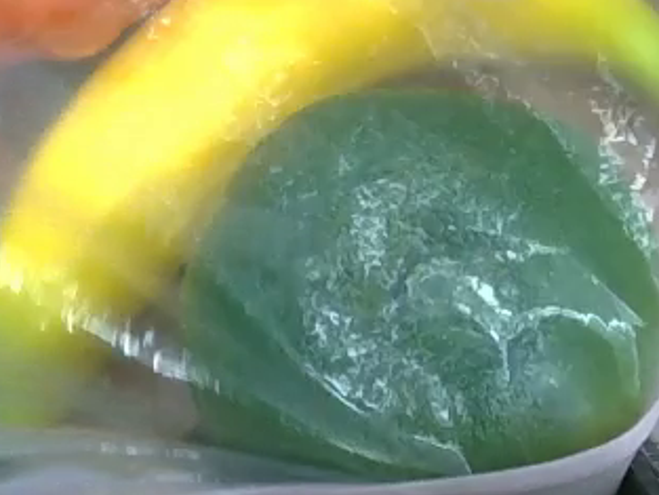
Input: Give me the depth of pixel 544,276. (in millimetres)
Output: From the lens, pixel 544,276 is about 106mm away.
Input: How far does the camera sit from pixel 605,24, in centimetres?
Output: Relative to the camera, pixel 605,24 sits at a depth of 17cm.
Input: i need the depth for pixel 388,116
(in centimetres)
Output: The depth of pixel 388,116 is 12cm.
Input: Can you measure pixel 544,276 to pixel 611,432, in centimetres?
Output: distance from pixel 544,276 to pixel 611,432 is roughly 2cm
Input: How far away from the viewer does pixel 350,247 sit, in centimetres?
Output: Pixel 350,247 is at a depth of 11cm.
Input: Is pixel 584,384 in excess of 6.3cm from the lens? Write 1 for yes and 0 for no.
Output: 1
